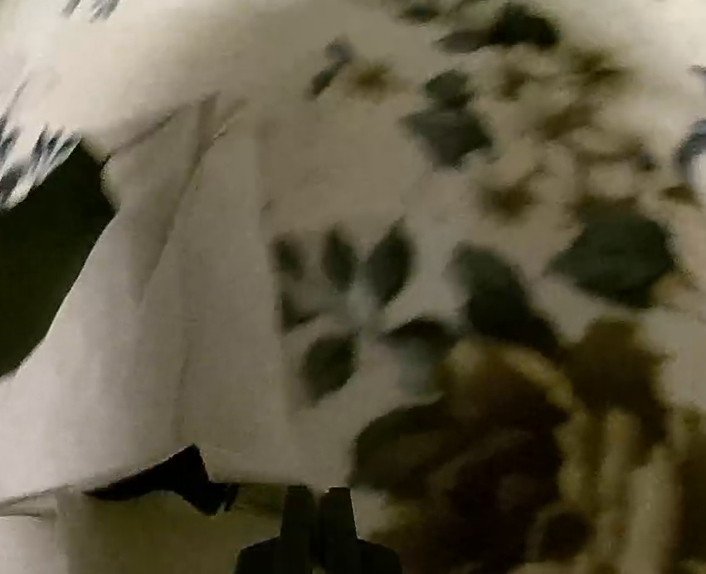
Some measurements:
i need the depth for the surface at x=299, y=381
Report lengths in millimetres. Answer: 183
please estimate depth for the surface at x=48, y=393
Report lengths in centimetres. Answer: 20.7
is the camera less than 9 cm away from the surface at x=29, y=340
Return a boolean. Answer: False
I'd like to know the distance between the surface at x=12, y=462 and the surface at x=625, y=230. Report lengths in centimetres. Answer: 29.5
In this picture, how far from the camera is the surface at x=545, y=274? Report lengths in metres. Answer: 0.176
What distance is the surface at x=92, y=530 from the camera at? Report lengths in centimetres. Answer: 17.9
